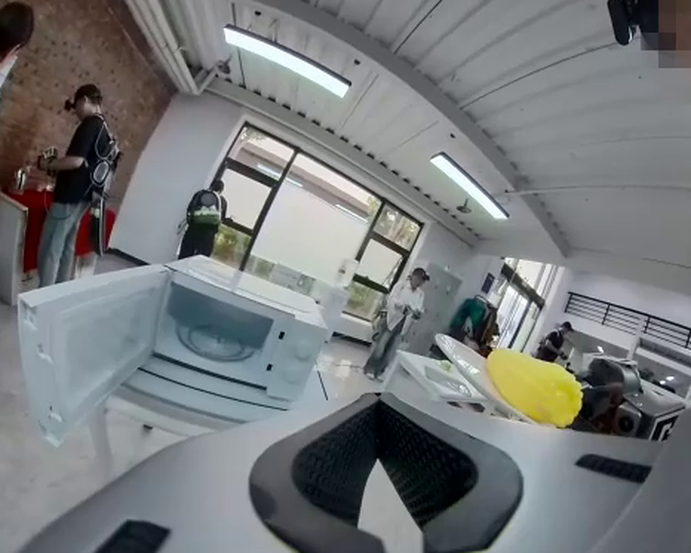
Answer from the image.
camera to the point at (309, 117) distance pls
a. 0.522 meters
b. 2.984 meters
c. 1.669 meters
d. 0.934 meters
b
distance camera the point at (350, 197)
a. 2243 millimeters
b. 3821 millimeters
b
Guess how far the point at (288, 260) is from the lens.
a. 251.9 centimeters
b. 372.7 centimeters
b
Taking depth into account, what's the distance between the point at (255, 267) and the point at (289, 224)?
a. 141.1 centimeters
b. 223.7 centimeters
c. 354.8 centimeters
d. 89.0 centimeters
d
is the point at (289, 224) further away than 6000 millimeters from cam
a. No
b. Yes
a
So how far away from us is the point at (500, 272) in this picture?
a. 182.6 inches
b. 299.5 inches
a
